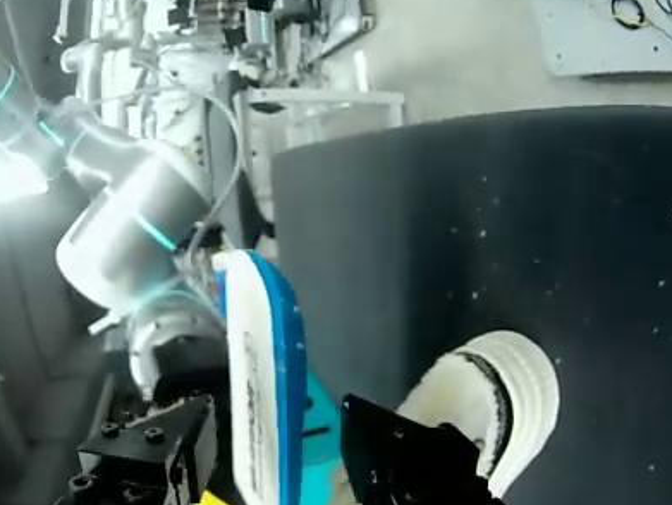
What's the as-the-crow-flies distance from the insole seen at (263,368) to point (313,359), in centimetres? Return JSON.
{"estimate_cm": 53.2}
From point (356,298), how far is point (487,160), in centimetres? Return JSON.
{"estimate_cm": 24.2}
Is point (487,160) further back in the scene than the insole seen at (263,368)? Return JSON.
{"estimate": true}
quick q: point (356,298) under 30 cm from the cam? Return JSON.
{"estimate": false}
